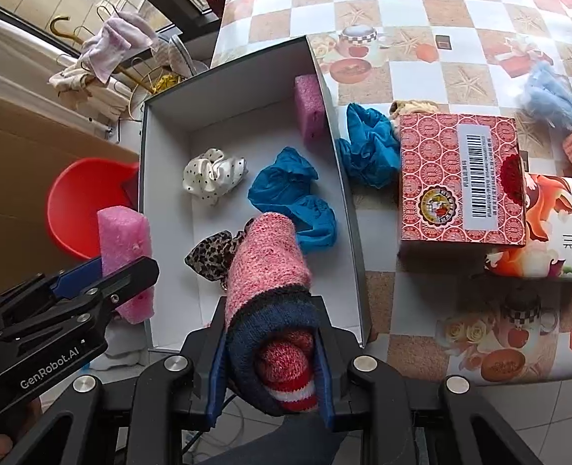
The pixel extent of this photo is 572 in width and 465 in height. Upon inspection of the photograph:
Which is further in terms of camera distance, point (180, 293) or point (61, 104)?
point (61, 104)

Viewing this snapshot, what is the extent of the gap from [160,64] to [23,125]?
24.24 inches

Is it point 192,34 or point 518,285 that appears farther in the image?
point 192,34

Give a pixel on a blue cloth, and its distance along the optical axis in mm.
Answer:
[367, 145], 280 mm

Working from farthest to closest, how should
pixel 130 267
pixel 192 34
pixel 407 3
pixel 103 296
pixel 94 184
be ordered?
pixel 192 34, pixel 94 184, pixel 407 3, pixel 130 267, pixel 103 296

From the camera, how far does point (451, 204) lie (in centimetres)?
15.0

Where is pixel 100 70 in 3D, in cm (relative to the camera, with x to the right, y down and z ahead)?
(-51.7, -45.7, 65.7)

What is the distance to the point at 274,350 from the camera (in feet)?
0.28

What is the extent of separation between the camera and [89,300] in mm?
128

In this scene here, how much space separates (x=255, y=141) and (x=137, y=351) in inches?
41.42

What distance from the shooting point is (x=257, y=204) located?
312mm

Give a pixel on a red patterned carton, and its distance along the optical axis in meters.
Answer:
[456, 180], 0.150 meters

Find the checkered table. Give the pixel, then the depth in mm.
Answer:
[442,11], 300 mm

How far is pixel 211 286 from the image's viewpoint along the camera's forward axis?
0.36 metres

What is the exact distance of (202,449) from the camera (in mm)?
935

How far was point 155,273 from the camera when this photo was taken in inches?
7.00

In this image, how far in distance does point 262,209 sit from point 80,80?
770 millimetres

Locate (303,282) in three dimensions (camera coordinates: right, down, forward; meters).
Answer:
(0.006, 0.016, 0.100)

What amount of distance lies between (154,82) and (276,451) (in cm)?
128.5

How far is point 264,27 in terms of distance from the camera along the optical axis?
0.39 meters

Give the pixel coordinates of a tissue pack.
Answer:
(566, 229)
